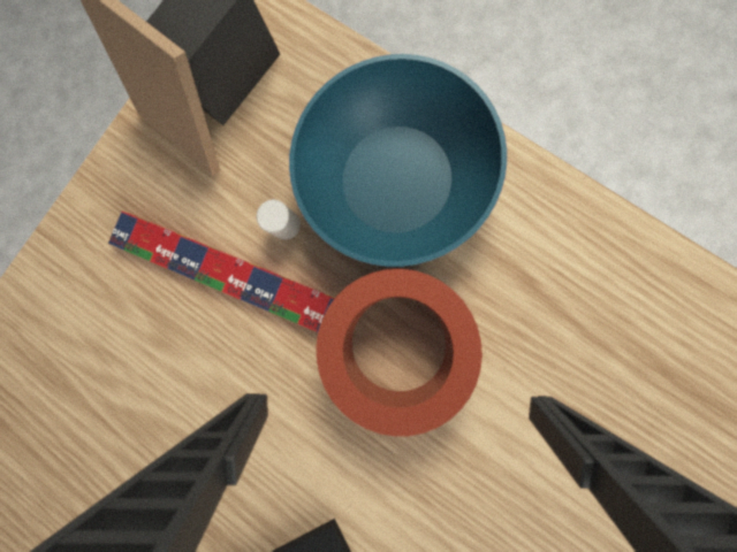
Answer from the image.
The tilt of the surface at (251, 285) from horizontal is 0 deg.
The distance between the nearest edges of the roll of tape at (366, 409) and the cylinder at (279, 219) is 3 in.
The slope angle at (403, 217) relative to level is 0 deg.
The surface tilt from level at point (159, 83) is 66 deg.
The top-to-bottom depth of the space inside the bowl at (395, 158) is 2 in.
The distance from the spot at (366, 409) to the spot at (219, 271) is 7 in.
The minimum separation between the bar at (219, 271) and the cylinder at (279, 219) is 1 in.
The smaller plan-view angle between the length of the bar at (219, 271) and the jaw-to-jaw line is 21 deg.
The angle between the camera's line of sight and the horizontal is 83 deg.
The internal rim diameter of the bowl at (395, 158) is 6 in.
